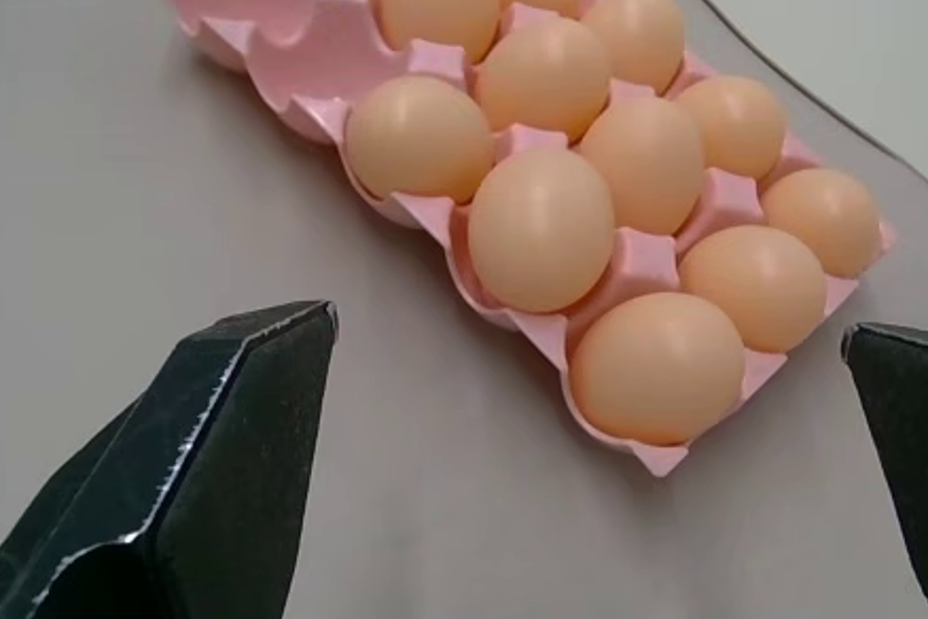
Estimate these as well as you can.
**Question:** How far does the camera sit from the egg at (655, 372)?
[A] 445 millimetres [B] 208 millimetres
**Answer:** B

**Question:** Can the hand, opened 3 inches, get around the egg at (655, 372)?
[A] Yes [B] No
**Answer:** A

